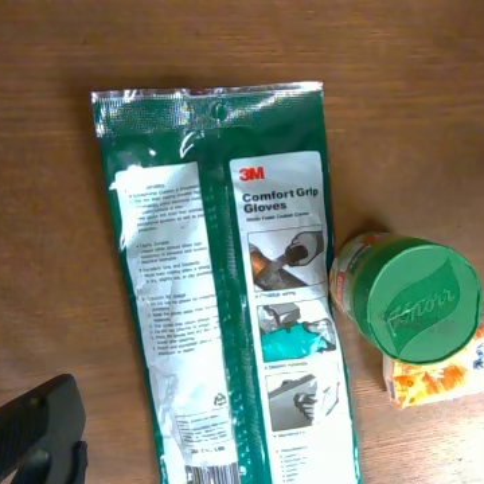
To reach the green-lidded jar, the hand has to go right.
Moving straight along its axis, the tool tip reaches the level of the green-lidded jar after 0.121 m.
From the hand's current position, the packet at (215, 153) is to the left.
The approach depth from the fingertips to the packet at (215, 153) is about 0.198 m.
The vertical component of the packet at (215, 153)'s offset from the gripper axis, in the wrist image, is 0.002 m up.
